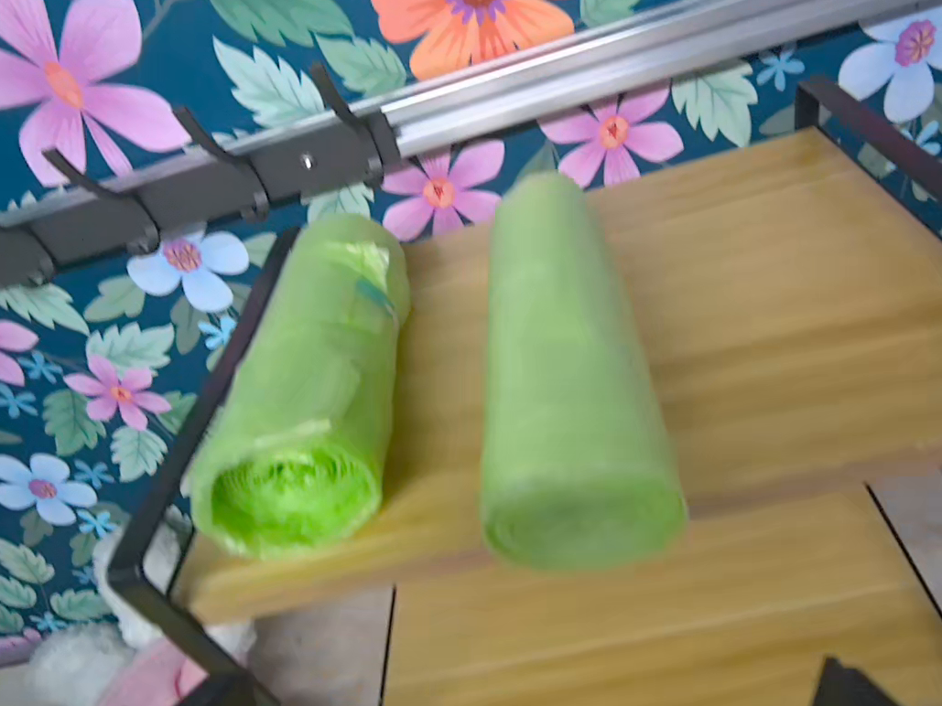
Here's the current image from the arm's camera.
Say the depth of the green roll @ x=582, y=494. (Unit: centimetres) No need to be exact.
14 centimeters

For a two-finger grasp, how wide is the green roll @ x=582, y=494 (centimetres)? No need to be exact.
5 centimeters

